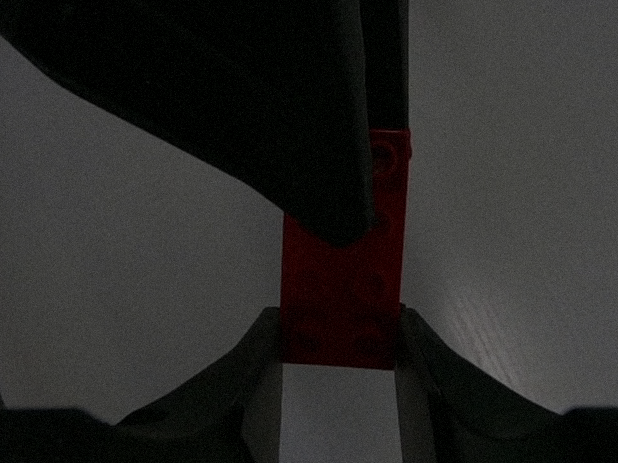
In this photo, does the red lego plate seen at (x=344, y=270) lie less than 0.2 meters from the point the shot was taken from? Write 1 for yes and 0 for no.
1

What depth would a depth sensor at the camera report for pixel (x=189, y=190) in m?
0.350

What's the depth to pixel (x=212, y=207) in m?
0.345

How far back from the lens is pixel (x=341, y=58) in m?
0.088

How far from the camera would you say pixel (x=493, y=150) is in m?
0.310

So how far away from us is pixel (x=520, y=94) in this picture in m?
0.310

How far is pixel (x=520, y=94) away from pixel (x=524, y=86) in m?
0.005

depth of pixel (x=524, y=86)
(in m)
0.310

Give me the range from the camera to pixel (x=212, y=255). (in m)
0.342

